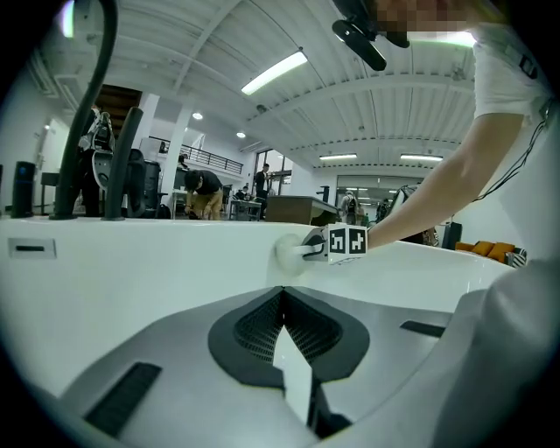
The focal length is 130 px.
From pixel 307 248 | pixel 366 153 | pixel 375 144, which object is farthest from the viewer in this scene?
pixel 366 153

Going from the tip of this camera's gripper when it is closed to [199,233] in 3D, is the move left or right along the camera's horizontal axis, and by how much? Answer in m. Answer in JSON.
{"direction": "left", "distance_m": 0.156}

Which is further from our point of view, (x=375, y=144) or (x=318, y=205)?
(x=375, y=144)

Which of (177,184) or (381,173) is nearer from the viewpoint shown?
(177,184)

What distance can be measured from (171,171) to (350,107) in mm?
3455

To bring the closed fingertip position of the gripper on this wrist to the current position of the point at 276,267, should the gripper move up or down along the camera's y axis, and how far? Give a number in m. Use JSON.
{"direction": "down", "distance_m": 0.083}

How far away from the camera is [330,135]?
9.871 feet

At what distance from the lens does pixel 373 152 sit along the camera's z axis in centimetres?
327.8

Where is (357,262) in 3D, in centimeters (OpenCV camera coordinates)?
(25.1, 13.4, 38.8)

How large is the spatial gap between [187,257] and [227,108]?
11.388ft

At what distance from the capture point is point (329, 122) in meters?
2.486

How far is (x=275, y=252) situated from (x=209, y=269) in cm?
18.9

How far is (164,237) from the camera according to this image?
0.562ft

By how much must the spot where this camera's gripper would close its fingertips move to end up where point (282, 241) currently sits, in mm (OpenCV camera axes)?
(-4, 5, 274)

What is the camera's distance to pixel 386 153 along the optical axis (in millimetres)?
3110

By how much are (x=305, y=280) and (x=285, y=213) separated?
2.205 feet

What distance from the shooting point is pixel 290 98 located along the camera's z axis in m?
1.958

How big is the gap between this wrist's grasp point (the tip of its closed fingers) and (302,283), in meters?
0.386

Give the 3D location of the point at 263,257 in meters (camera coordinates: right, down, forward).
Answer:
(-0.045, 0.097, 0.343)

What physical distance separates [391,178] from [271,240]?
220.44 inches

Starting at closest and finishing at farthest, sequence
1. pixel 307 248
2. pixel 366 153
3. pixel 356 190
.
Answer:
pixel 307 248 < pixel 366 153 < pixel 356 190

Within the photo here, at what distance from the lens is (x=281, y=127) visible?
2.979 meters

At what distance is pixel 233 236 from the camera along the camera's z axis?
27.6 cm

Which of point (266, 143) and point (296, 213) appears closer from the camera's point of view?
point (296, 213)

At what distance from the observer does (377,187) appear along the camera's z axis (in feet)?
13.893

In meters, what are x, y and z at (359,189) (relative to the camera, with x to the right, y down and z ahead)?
(3.067, -1.246, 4.658)

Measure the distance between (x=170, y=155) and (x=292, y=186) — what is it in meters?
4.493
